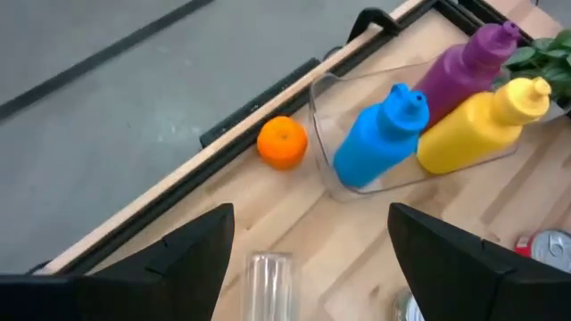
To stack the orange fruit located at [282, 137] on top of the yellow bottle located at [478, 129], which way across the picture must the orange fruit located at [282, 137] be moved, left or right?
Right
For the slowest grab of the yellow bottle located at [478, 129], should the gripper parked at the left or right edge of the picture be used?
Left
